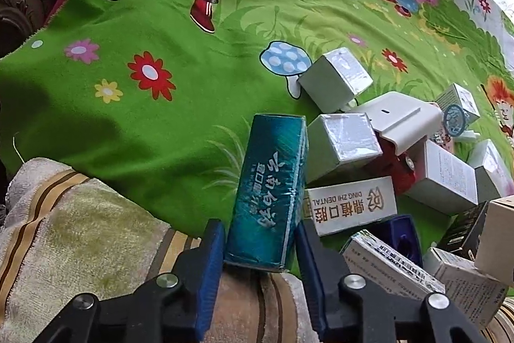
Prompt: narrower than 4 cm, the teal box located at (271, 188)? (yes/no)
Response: Yes.

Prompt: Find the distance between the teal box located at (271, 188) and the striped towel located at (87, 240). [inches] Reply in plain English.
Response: Straight-line distance, the teal box located at (271, 188) to the striped towel located at (87, 240): 3.2 in.

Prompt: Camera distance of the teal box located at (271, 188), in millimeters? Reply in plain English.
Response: Relative to the camera, the teal box located at (271, 188) sits at a depth of 122 mm.

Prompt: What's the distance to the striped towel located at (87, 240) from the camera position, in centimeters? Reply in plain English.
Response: The depth of the striped towel located at (87, 240) is 9.6 cm.

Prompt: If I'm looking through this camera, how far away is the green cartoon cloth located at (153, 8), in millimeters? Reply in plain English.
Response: From where the picture was taken, the green cartoon cloth located at (153, 8) is about 182 mm away.

